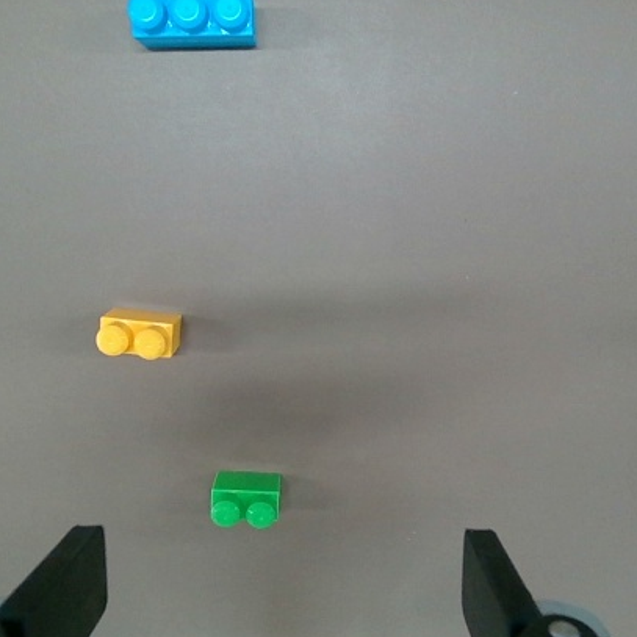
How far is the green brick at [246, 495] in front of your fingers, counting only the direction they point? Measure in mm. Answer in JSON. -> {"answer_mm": 386}
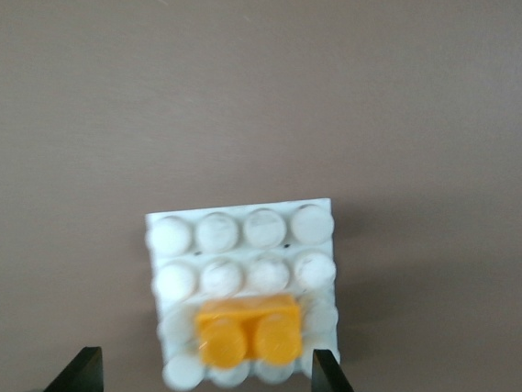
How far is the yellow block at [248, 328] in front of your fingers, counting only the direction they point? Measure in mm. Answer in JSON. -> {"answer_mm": 44}
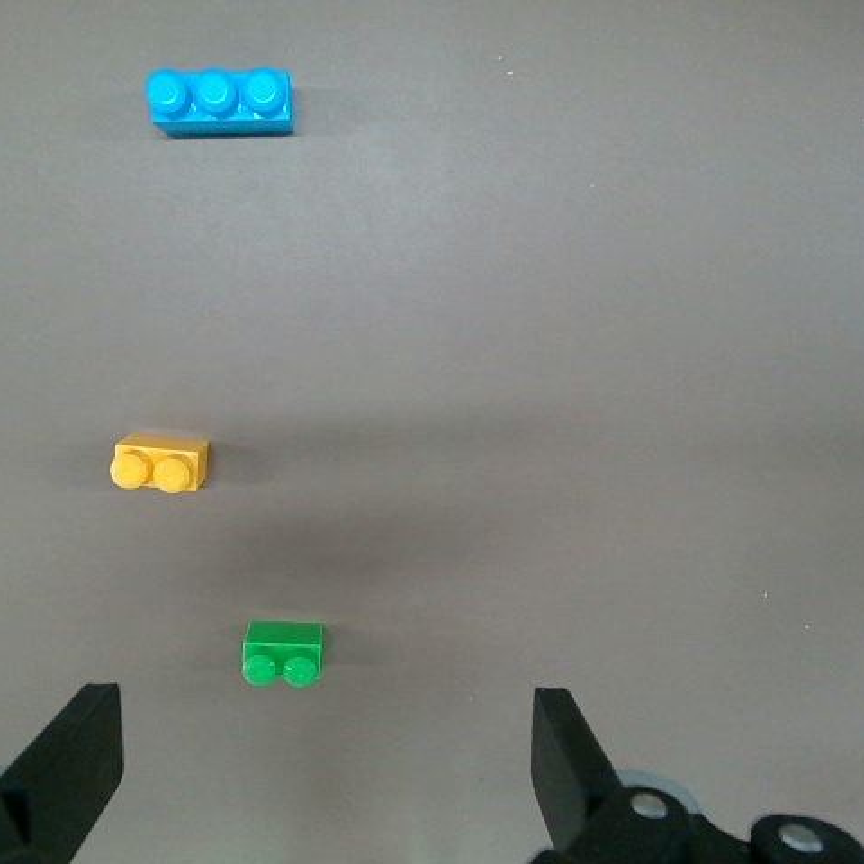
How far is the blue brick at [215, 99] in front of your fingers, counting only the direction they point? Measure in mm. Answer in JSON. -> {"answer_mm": 318}
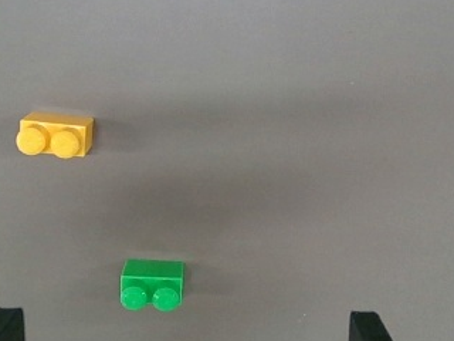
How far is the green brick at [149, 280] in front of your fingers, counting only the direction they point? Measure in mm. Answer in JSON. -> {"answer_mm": 386}
